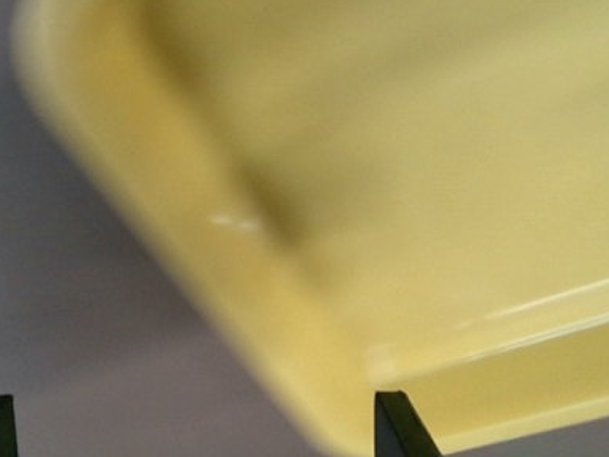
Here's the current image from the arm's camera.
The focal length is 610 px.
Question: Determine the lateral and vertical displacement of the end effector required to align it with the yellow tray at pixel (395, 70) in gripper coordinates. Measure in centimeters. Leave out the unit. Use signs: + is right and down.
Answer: [6.3, -9.1]

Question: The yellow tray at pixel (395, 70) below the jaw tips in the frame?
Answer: no

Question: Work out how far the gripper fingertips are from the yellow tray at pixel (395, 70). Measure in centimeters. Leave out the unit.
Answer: 11.9

